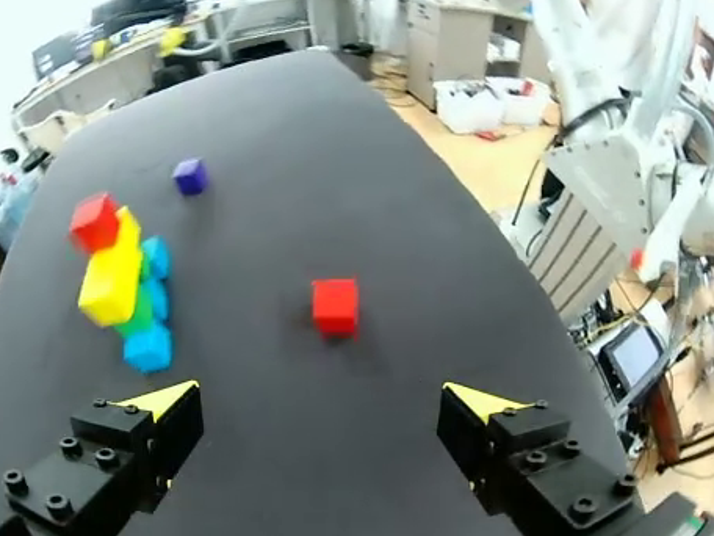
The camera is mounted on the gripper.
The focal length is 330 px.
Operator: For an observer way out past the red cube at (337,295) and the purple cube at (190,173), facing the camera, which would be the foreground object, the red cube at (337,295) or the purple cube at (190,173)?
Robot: the purple cube
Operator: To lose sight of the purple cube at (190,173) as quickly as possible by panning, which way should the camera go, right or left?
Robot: right
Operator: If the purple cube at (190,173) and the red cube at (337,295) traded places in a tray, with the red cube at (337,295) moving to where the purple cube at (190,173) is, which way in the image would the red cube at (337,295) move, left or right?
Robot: left
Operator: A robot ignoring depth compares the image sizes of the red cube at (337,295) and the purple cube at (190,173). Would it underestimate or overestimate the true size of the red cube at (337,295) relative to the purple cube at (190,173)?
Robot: overestimate
